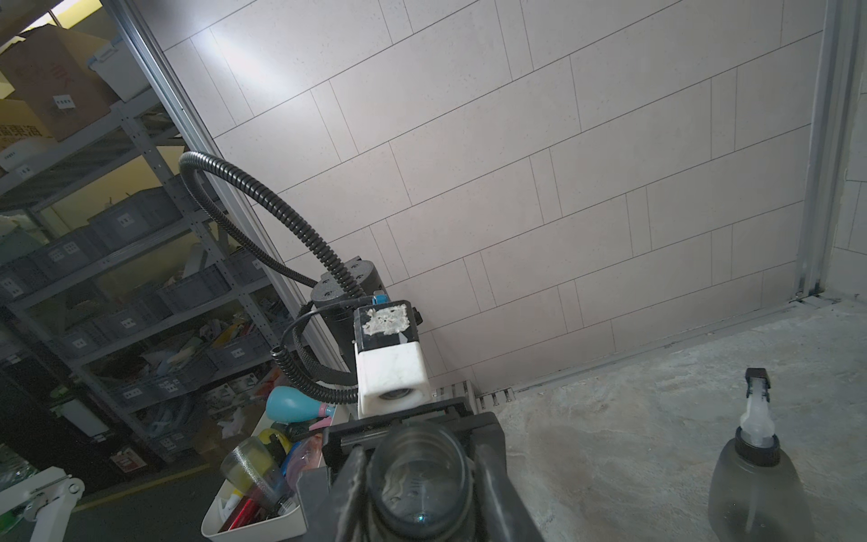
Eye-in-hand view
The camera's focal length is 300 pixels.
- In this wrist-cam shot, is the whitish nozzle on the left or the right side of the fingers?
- right
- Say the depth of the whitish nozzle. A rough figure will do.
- 31 centimeters
